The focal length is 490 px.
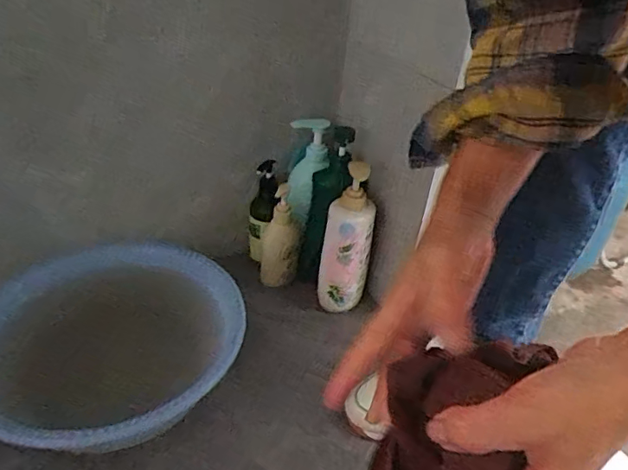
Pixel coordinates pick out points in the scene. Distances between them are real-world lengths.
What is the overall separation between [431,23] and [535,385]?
1.812ft

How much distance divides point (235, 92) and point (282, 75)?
0.292ft

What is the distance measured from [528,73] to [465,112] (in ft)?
0.146

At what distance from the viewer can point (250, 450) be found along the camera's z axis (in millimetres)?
601

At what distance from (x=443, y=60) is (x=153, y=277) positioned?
522 mm

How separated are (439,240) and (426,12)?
0.473m

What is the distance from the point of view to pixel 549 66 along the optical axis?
310mm

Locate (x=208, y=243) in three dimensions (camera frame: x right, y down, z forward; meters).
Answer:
(-0.177, 0.014, 0.812)

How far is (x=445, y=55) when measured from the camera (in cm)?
67.4

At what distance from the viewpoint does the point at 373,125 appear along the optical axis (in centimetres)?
73.7

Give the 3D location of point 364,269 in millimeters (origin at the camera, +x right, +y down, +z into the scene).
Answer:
(82, 55, 788)

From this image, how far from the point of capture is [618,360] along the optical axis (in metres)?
0.246

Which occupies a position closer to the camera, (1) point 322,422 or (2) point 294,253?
(1) point 322,422

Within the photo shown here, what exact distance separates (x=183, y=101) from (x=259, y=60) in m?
0.143

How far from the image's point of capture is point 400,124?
0.710m

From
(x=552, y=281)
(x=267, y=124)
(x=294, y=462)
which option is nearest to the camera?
(x=552, y=281)

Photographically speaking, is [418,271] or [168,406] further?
[168,406]

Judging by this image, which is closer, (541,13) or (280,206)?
(541,13)

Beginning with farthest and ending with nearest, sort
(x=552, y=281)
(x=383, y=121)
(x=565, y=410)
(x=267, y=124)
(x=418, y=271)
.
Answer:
(x=267, y=124) > (x=383, y=121) > (x=552, y=281) > (x=418, y=271) > (x=565, y=410)

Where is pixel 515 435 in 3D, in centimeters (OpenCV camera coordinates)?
(10.1, 10.0, 24.4)

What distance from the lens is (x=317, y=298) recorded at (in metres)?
0.816

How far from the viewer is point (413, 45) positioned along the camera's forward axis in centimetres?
67.9

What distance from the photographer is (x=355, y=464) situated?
585 mm
